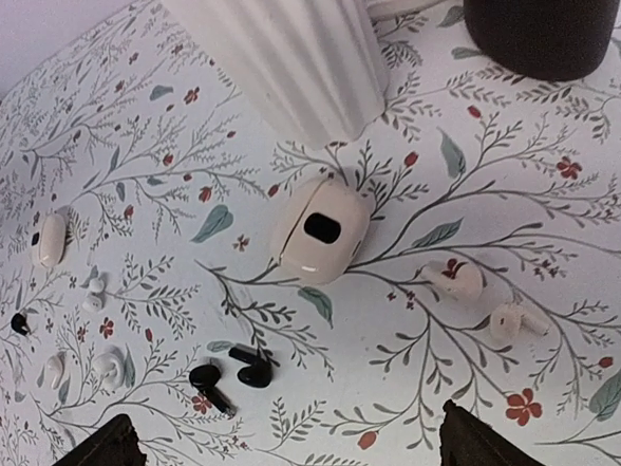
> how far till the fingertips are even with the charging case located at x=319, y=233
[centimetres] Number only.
9.9
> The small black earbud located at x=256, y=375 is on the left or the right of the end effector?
left
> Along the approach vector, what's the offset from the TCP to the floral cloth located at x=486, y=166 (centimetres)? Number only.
11.0
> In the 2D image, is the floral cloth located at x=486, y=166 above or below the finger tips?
above
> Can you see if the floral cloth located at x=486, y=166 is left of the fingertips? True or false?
false
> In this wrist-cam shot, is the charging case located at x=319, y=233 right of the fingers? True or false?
true
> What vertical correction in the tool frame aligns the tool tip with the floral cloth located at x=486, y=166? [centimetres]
up by 5.6
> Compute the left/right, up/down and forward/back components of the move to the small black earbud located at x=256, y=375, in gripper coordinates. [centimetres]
left by 1.6, down by 5.1, forward by 7.6
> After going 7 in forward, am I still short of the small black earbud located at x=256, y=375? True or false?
false
